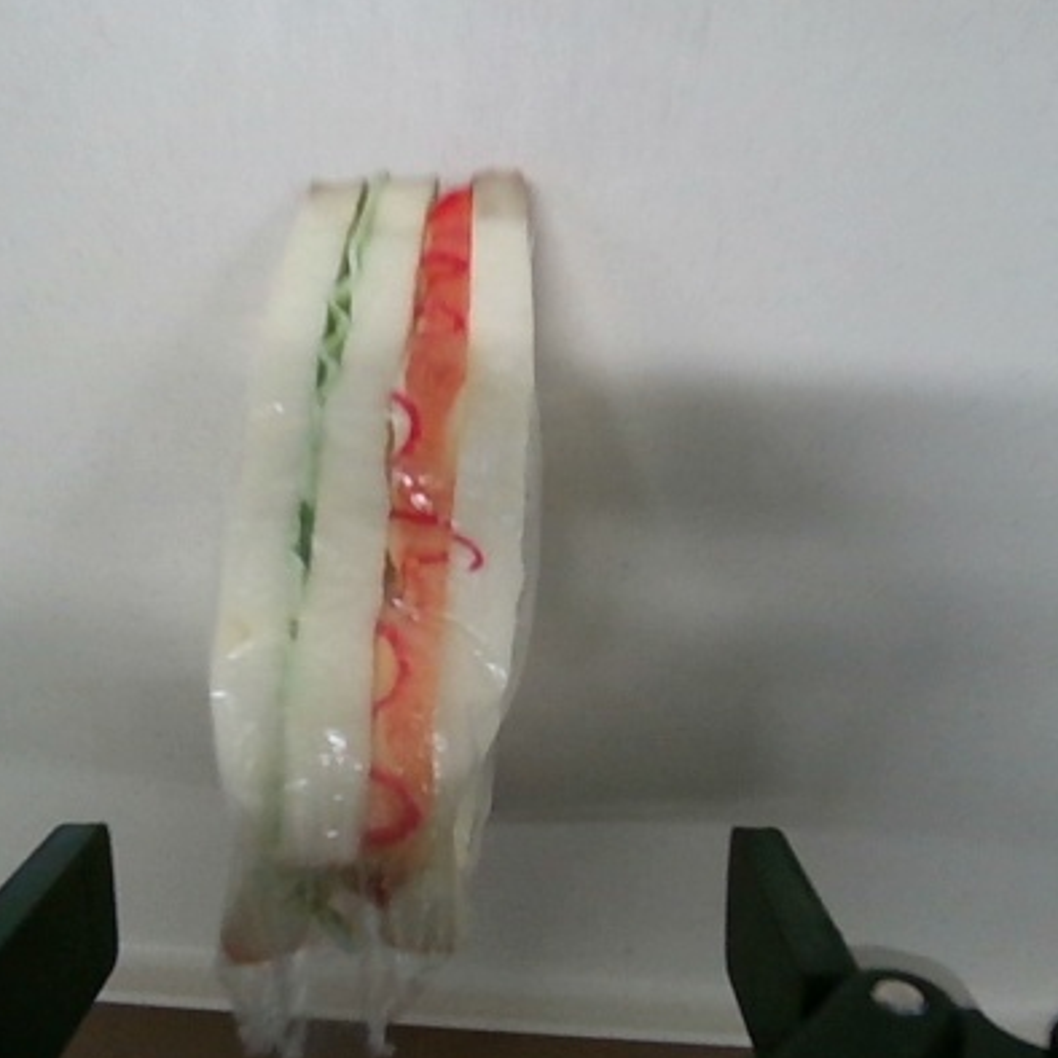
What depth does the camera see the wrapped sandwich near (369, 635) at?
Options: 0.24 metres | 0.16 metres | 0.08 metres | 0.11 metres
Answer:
0.16 metres
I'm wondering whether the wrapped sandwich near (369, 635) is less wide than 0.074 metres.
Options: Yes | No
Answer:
Yes
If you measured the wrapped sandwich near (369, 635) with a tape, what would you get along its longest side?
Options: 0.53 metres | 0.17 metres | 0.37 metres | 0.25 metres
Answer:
0.17 metres
